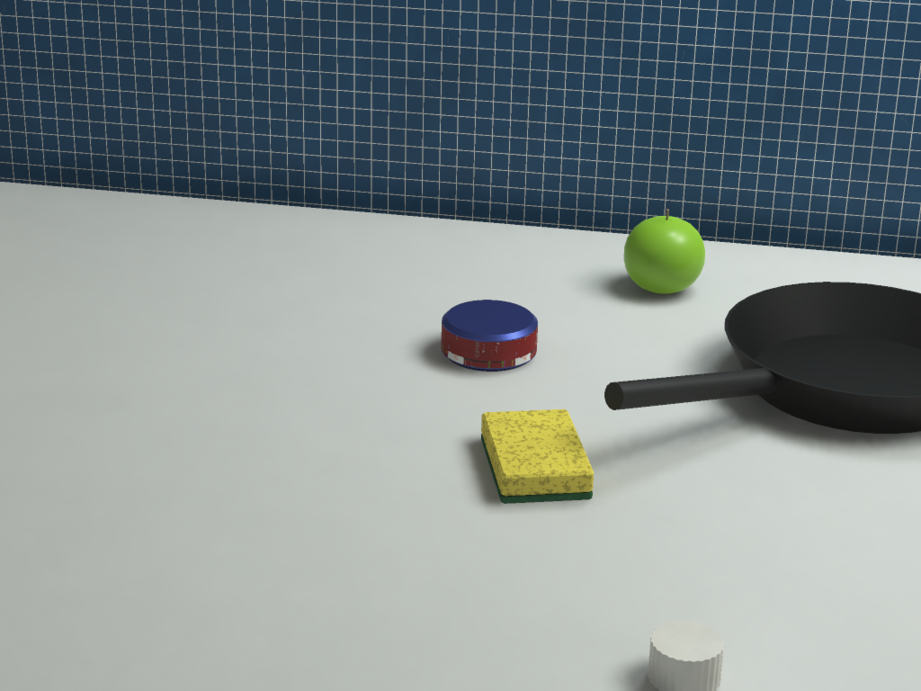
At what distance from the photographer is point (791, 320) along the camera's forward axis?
1.637 metres

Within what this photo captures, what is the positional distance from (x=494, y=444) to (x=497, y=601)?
0.610 ft

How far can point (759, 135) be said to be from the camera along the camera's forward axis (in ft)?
6.064

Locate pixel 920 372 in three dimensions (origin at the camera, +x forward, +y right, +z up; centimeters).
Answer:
(157.6, 40.3, -2.3)

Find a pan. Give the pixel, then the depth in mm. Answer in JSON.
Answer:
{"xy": [816, 351], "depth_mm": 1611}

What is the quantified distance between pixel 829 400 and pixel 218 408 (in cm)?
50.0

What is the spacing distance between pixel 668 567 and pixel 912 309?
1.569 feet

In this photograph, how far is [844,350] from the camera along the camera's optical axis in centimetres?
161.4

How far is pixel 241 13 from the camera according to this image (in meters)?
1.892

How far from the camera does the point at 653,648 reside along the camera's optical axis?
1.140m

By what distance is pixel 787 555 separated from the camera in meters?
1.298

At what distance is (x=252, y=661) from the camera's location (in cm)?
116.2

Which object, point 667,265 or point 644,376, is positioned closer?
point 644,376

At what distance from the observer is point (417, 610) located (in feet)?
4.007

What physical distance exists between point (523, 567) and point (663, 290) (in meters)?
0.507

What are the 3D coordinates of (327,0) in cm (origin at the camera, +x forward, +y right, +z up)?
(187.0, -13.8, 35.8)

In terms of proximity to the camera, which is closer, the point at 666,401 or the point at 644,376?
the point at 666,401

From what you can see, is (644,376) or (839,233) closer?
(644,376)
